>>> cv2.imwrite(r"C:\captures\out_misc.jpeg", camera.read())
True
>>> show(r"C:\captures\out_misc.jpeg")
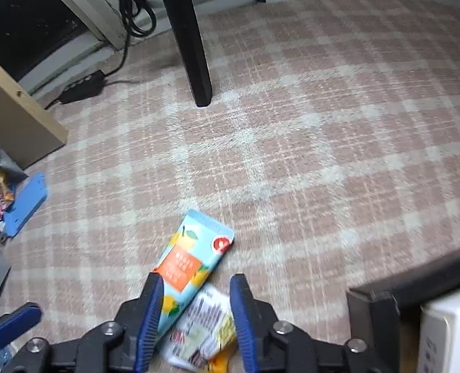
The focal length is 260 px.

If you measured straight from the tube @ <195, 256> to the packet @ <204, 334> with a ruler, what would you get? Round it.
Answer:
5 centimeters
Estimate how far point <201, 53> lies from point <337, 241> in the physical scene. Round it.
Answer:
15 centimeters
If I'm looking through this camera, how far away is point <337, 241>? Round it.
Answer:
14 centimeters
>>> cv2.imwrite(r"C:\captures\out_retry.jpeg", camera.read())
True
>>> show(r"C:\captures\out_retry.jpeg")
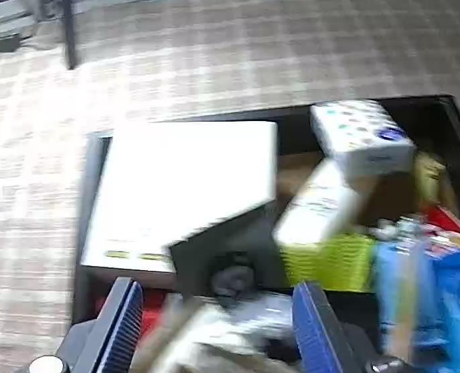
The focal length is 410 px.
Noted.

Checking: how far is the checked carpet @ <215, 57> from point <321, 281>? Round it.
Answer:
29 centimeters
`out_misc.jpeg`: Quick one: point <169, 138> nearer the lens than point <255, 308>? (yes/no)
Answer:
no
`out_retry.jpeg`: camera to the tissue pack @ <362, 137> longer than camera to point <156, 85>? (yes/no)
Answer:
no
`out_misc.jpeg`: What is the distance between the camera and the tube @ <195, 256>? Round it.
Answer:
15 centimeters
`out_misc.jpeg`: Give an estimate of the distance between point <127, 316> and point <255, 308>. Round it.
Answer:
5 centimeters
